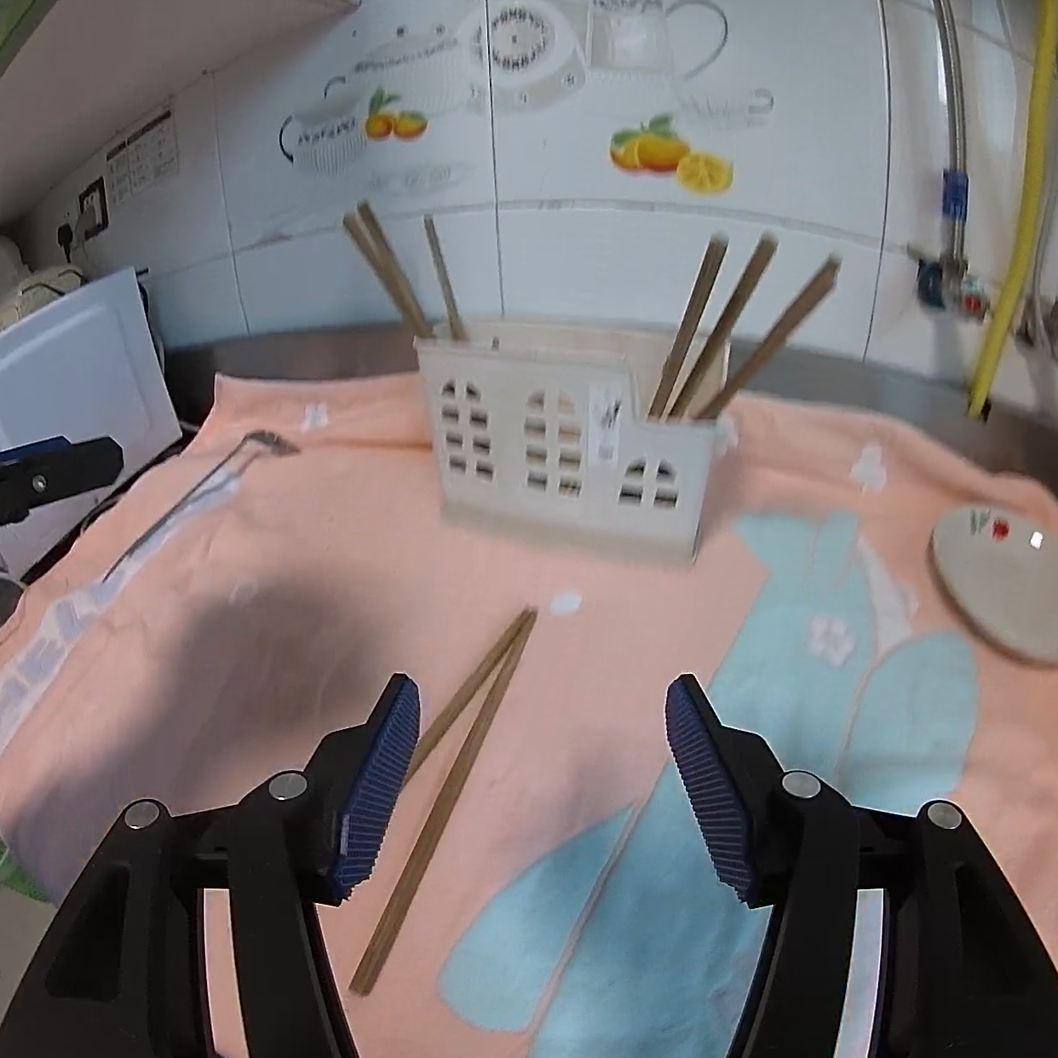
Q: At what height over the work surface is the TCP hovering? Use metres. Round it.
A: 0.12 meters
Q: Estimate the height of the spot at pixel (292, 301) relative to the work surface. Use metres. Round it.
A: 0.14 meters
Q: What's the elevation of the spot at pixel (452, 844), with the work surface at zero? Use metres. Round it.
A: 0.00 meters
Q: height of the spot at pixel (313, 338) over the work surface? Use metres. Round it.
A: 0.10 meters
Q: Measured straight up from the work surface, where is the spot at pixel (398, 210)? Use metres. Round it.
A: 0.22 meters
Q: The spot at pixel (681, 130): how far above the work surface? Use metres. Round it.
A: 0.29 meters
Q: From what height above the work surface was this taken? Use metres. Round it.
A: 0.23 meters
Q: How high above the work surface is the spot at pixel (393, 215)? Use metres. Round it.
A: 0.22 meters
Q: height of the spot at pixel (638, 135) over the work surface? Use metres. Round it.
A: 0.28 meters
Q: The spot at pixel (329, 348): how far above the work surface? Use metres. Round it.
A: 0.09 meters
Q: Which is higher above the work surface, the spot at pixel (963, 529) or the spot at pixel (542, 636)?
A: the spot at pixel (963, 529)
